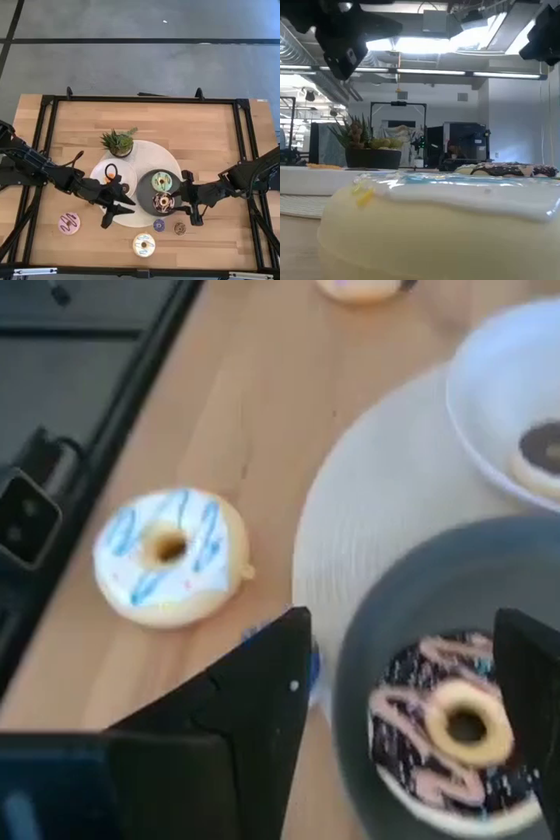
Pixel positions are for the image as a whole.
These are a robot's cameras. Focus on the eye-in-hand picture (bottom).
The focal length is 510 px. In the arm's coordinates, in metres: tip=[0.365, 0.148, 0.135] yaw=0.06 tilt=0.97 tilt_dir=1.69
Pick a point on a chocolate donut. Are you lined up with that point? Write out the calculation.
Chocolate donut: pixel (458, 731)
Going straight down, the gripper lands at: (404, 760)
Offset right in the image: about 0.023 m
Offset up in the image: about 0.014 m
Image right, in the arm's axes = (cos(yaw), sin(yaw)) = (cos(0.06), sin(0.06)) = (0.998, 0.060)
Image up, in the arm's axes = (-sin(yaw), cos(yaw)) = (-0.060, 0.998)
Move = offset right * image right + offset up * image up = 0.023 * (0.998, 0.060) + 0.014 * (-0.060, 0.998) = (0.022, 0.015) m
Target = tip + move = (0.365, 0.148) + (0.022, 0.015) = (0.387, 0.163) m
Distance to move = sqrt(0.022^2 + 0.015^2) = 0.027 m
Lined up (within 0.02 m)? 0.027 >= 0.02, so no
